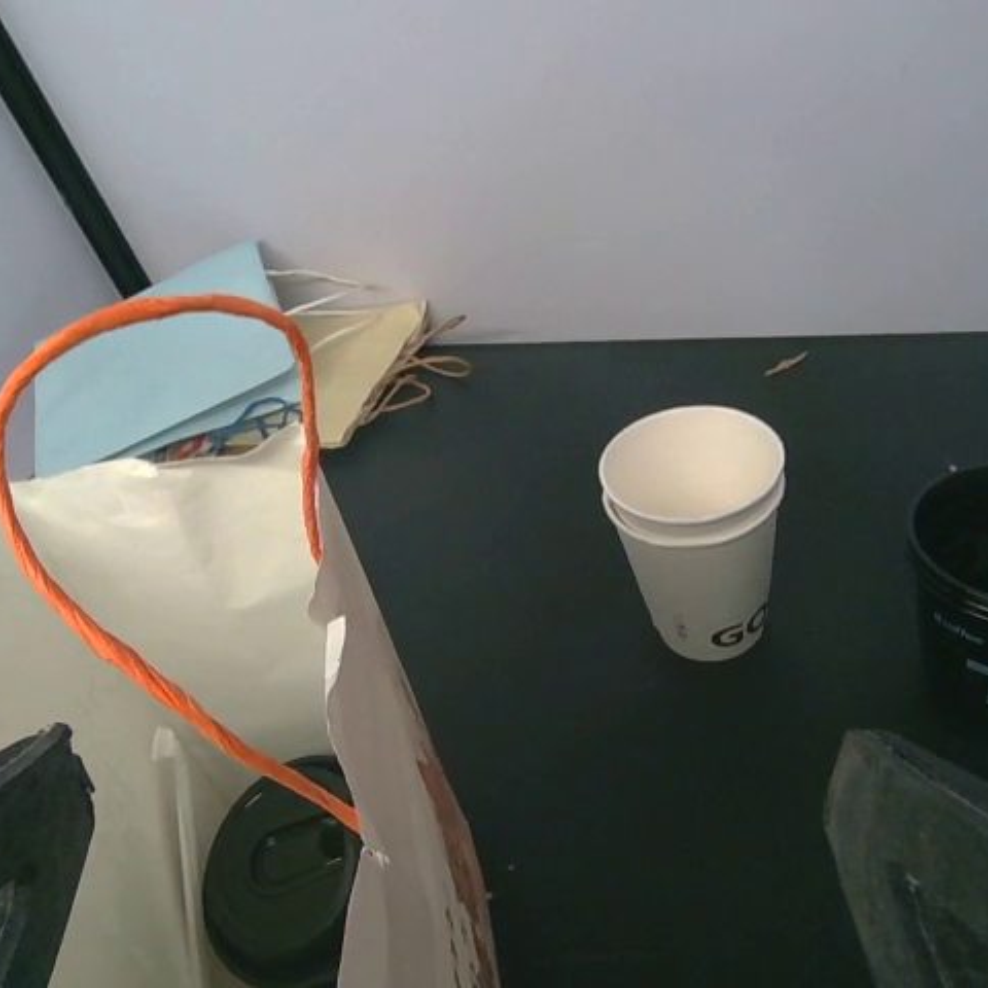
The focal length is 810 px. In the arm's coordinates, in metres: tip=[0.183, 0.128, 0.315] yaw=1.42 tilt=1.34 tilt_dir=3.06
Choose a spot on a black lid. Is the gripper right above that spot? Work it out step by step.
Black lid: pixel (278, 875)
Spot straight below the gripper: below the picture
Gap right in the picture ≈ -0.126 m
Gap up in the picture ≈ 0.090 m
Picture right, in the arm's axes = (cos(yaw), sin(yaw)) = (cos(1.42), sin(1.42)) = (0.150, 0.989)
Picture up, in the arm's axes = (-sin(yaw), cos(yaw)) = (-0.989, 0.150)
Move = gap right × picture right + gap up × picture up = -0.126 × (0.150, 0.989) + 0.090 × (-0.989, 0.150) = (-0.108, -0.111) m
New position = tip + move = (0.183, 0.128) + (-0.108, -0.111) = (0.075, 0.017) m
Length of the move = √((-0.108)² + (-0.111)²) = 0.155 m
Lined up (within 0.02 m)? 0.155 ≥ 0.02, so no
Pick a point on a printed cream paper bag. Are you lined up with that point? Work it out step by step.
Printed cream paper bag: pixel (175, 597)
Spot straight below the gripper: below the picture
Gap right in the picture ≈ -0.137 m
Gap up in the picture ≈ 0.153 m
Picture right, in the arm's axes = (cos(yaw), sin(yaw)) = (cos(1.42), sin(1.42)) = (0.150, 0.989)
Picture up, in the arm's axes = (-sin(yaw), cos(yaw)) = (-0.989, 0.150)
Move = gap right × picture right + gap up × picture up = -0.137 × (0.150, 0.989) + 0.153 × (-0.989, 0.150) = (-0.172, -0.113) m
New position = tip + move = (0.183, 0.128) + (-0.172, -0.113) = (0.011, 0.015) m
Length of the move = √((-0.172)² + (-0.113)²) = 0.206 m
Lined up (within 0.02 m)? 0.206 ≥ 0.02, so no
